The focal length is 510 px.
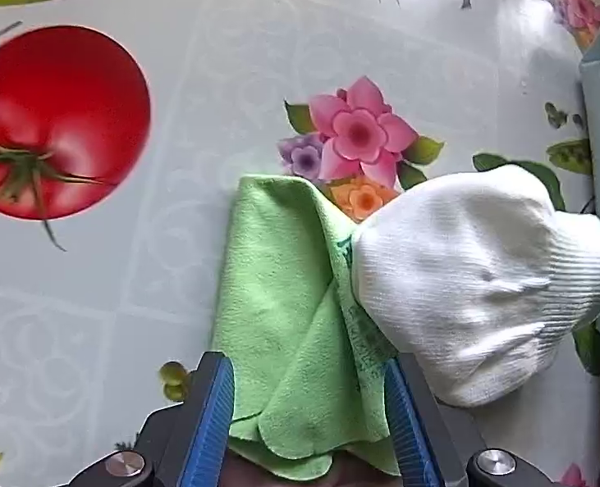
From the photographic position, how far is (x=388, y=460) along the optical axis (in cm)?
15.0

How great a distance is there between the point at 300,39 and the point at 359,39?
0.077 ft

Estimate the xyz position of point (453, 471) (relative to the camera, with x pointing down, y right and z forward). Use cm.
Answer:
(3.9, 2.6, 7.7)

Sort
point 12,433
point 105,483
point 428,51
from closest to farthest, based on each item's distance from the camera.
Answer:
point 105,483, point 12,433, point 428,51

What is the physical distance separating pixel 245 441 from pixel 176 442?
6.0cm

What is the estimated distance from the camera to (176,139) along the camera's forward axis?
0.154 metres

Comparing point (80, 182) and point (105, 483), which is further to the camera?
point (80, 182)

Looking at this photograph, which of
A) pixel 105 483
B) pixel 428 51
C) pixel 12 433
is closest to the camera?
pixel 105 483

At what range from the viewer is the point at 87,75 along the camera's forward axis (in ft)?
0.487

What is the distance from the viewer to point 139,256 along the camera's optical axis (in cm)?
14.5

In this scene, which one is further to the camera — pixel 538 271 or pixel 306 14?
pixel 306 14

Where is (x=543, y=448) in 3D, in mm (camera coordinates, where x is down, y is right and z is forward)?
(83, 97, 174)

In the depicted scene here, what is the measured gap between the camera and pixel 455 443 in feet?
0.283

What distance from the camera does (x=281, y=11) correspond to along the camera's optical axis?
0.562ft

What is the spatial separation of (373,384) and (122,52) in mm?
132

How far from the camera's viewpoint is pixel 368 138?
6.79 inches

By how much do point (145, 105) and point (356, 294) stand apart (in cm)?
8.9

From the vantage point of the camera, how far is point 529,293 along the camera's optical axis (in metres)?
0.139

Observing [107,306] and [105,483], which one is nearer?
[105,483]

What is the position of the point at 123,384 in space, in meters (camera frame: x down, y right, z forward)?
(0.042, -0.052, 0.138)

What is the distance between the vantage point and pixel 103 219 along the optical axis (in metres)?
0.144

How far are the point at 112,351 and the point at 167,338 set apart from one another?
17 mm

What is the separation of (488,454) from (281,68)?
5.42 inches
